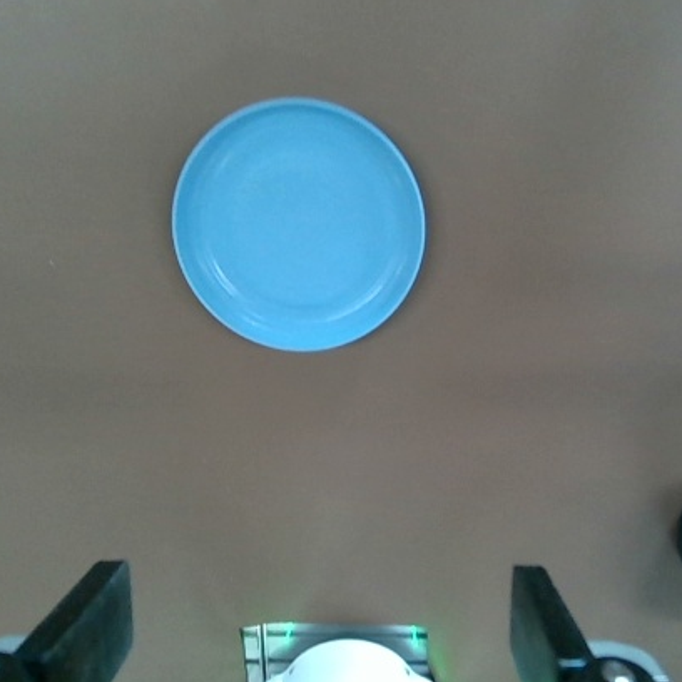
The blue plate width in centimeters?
20.1 centimetres.
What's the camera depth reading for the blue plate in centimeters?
52.2 centimetres.
